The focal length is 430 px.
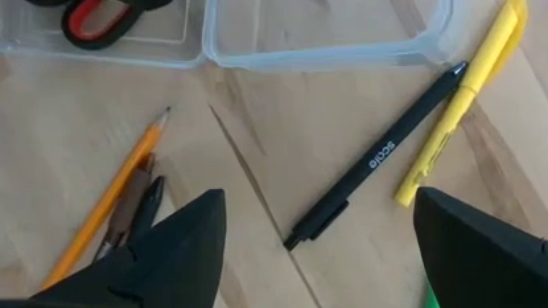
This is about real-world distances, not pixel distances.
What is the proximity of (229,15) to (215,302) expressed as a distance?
16.2cm

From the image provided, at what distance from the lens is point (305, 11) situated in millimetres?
243

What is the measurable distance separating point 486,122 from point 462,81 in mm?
29

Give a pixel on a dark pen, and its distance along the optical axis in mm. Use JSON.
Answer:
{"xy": [140, 209], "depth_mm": 240}

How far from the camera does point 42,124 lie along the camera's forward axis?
243mm

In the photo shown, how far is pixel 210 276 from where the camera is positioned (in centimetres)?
9.1

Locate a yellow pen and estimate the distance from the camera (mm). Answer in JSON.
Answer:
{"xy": [465, 94], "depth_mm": 237}

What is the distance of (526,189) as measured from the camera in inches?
9.66

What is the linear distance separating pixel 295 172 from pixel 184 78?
82 millimetres

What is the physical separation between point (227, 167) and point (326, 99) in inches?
2.67

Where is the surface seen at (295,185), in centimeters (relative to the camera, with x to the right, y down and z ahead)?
(1.2, 1.8, 24.4)

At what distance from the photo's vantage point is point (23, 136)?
243 millimetres

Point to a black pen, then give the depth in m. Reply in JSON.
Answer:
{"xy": [378, 154], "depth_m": 0.239}

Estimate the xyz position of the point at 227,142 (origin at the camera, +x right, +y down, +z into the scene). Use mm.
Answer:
(-26, -7, 244)

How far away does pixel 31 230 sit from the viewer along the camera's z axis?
0.243 m

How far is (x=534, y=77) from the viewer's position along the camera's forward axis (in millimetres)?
245

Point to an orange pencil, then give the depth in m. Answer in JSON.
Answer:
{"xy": [104, 205], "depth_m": 0.240}

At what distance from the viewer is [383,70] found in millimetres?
244
